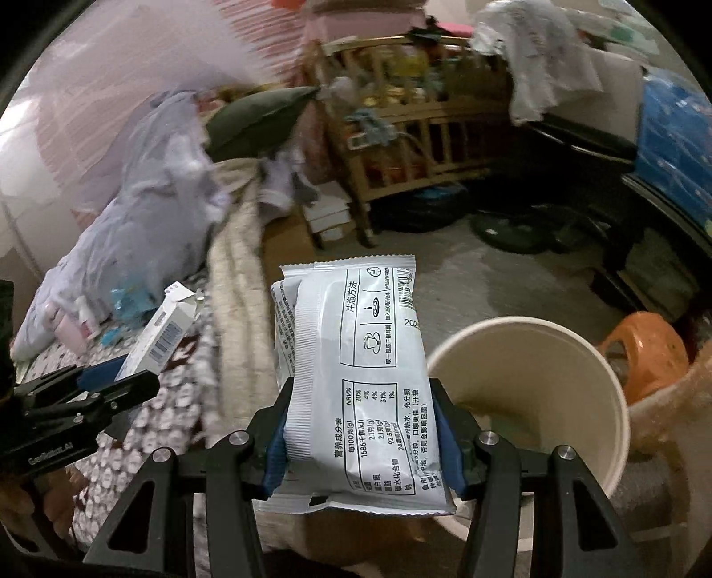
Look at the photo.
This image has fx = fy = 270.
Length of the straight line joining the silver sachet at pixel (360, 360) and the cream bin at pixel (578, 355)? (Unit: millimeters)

Best guess: 319 mm.

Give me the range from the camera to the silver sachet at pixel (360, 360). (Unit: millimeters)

Around 105 mm.

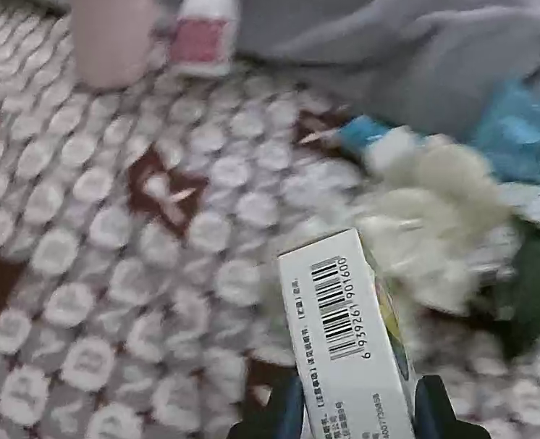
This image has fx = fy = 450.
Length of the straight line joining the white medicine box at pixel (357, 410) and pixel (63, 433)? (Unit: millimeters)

Best guess: 136 mm.

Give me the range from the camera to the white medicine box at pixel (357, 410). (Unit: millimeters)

Around 108 mm.

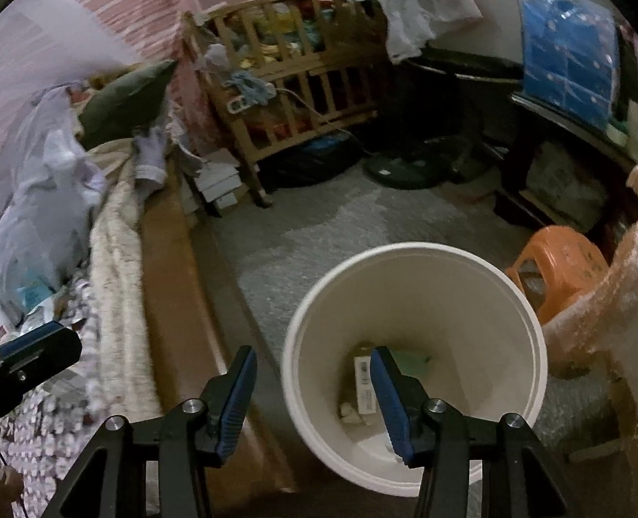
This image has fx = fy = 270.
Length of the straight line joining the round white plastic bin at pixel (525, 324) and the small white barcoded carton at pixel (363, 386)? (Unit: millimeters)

Best guess: 247 mm.

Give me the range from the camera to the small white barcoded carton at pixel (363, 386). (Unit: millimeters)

Around 373 mm.

